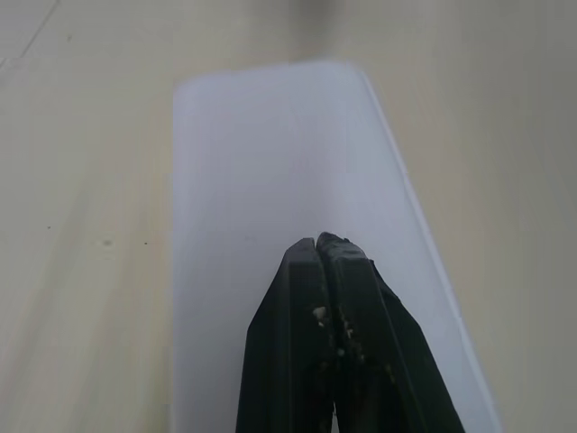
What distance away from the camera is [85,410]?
125mm

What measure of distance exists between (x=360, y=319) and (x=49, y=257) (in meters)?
0.153

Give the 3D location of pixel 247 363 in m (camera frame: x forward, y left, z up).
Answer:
(0.063, 0.007, -0.026)

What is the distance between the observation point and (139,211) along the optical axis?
160 mm

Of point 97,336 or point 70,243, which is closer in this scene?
point 97,336

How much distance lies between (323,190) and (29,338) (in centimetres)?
12.9

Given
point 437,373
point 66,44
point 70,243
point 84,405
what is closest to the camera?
point 437,373

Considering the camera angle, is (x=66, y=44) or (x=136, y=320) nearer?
(x=136, y=320)

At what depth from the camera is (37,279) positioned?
6.00 inches

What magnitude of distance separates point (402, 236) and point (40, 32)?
0.904 ft

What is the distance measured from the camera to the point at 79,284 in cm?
14.9

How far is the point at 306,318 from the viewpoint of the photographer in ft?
0.206

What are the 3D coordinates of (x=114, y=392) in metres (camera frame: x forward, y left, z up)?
(0.126, 0.062, -0.063)

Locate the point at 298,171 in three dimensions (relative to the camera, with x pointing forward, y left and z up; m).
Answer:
(0.128, -0.004, 0.016)

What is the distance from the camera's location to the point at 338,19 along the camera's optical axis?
0.225 meters

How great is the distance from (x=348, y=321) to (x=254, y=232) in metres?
0.063

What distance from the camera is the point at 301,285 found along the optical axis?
0.069 m

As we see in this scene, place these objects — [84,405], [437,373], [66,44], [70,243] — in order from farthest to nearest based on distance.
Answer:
[66,44], [70,243], [84,405], [437,373]

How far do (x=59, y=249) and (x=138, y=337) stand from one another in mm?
61

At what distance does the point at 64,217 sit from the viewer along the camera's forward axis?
167 mm

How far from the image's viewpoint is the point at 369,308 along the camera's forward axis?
63mm

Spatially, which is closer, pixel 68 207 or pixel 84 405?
pixel 84 405

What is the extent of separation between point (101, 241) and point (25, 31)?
19.2 cm
